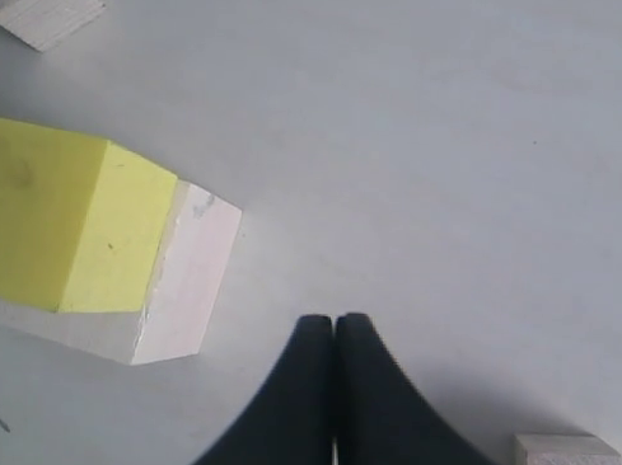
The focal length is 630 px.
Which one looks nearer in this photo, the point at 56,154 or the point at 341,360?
the point at 341,360

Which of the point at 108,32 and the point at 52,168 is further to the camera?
the point at 108,32

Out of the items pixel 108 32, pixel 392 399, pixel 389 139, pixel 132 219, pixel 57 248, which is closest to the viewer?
pixel 392 399

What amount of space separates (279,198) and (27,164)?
149 millimetres

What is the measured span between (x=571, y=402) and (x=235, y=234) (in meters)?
0.187

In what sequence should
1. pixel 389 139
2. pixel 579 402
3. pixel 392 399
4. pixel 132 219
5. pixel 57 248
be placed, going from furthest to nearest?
1. pixel 389 139
2. pixel 579 402
3. pixel 132 219
4. pixel 57 248
5. pixel 392 399

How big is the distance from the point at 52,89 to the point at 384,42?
20.0 centimetres

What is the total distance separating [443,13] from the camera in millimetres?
337

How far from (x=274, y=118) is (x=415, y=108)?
0.257 ft

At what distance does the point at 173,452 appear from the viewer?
0.335m

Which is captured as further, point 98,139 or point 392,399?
point 98,139

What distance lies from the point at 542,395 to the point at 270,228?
159mm

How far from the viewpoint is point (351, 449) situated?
0.086 metres

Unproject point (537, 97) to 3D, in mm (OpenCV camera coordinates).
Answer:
(118, -71, 322)

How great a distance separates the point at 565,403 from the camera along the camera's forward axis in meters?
0.303

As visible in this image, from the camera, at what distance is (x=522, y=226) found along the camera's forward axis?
0.316m

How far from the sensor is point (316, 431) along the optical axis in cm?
8.0

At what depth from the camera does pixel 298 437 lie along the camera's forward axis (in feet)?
0.258

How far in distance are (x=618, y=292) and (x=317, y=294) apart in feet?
0.484

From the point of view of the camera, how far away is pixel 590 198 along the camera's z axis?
12.26 inches

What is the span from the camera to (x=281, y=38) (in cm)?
35.3

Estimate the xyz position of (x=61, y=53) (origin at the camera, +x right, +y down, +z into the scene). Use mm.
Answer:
(-151, -108, 379)

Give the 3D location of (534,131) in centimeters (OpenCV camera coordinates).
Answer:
(11.6, -5.2, 32.0)
